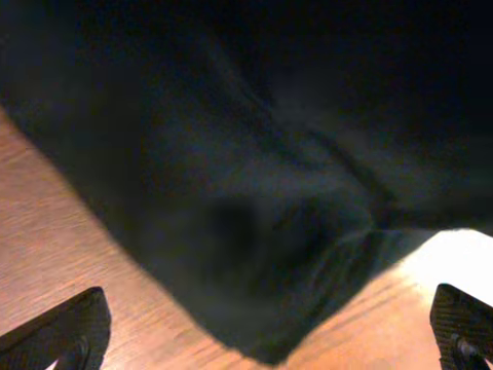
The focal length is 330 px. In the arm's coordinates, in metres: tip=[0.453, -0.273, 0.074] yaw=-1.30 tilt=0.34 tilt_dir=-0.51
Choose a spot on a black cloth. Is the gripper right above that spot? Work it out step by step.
Black cloth: at (275, 135)
Where the gripper would land: (234, 218)
Offset right in the image: about 0.023 m
Offset up in the image: about 0.041 m
Image right, in the arm's axes = (cos(yaw), sin(yaw)) = (cos(-1.30), sin(-1.30)) = (0.267, -0.964)
Image up, in the arm's axes = (-sin(yaw), cos(yaw)) = (0.964, 0.267)
Move = offset right * image right + offset up * image up = 0.023 * (0.267, -0.964) + 0.041 * (0.964, 0.267) = (0.046, -0.011) m
New position = tip + move = (0.453, -0.273) + (0.046, -0.011) = (0.499, -0.284) m
Distance to move = sqrt(0.046^2 + (-0.011)^2) = 0.047 m
Lined up (within 0.02 m)? 0.047 >= 0.02, so no
